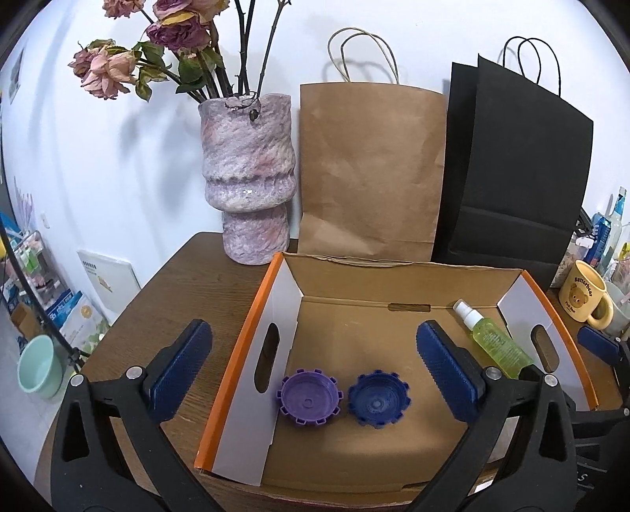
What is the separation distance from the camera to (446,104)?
0.249 meters

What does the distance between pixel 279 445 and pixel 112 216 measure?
2.280 ft

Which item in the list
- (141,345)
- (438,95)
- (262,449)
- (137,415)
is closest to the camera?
(137,415)

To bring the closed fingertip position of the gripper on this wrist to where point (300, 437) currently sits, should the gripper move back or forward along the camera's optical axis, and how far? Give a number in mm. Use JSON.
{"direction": "forward", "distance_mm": 23}

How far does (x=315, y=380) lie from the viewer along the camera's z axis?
0.612ft

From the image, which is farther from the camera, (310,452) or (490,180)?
(490,180)

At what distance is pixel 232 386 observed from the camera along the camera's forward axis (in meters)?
0.131

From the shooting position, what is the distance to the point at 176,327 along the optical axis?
24.7 centimetres

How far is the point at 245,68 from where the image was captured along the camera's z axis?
200mm

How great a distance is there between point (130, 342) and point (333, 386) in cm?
24.0

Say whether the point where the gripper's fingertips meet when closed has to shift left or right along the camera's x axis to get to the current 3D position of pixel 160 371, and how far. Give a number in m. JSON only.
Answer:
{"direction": "left", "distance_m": 0.050}

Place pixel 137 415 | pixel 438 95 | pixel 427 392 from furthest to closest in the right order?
pixel 438 95, pixel 427 392, pixel 137 415

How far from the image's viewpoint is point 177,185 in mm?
429

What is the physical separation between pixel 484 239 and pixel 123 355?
479 mm

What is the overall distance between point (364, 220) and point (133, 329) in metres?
0.344

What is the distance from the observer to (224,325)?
25.8cm

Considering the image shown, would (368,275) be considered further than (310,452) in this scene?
Yes

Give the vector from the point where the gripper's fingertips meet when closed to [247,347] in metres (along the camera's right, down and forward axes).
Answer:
(-0.048, 0.036, 0.030)

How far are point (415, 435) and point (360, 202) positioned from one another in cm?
28.4

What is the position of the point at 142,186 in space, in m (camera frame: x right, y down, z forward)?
(-0.390, -0.144, 0.442)

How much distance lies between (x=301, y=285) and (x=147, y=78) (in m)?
0.326

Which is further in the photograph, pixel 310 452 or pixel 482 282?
pixel 482 282

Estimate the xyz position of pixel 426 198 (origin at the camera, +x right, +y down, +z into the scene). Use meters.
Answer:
(0.153, -0.069, 0.299)

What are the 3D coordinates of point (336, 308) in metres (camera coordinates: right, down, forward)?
(0.027, 0.071, 0.283)

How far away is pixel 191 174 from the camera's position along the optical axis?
1.350 ft

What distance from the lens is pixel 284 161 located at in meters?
0.292

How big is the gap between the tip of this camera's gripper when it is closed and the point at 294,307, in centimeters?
13.7
